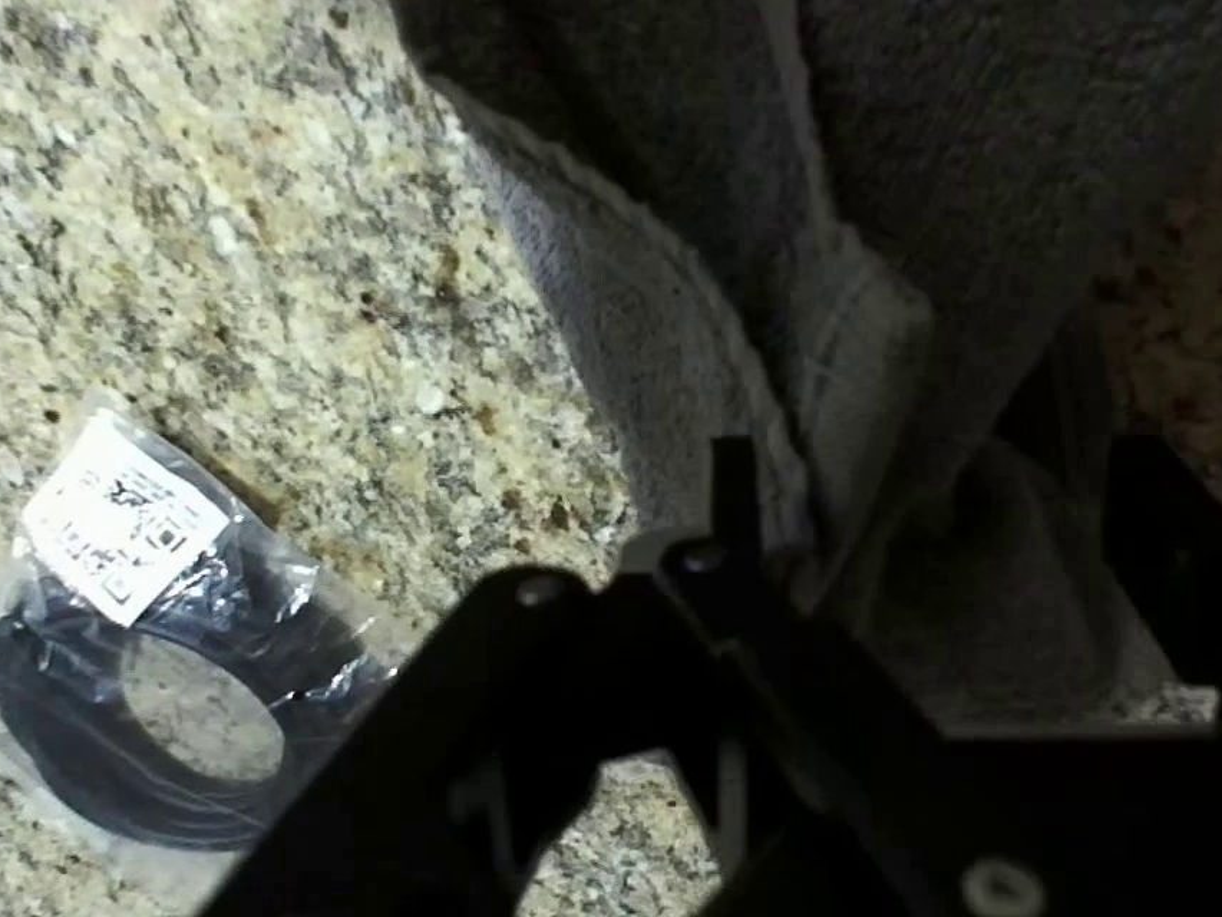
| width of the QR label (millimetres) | 53 |
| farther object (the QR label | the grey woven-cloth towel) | QR label |
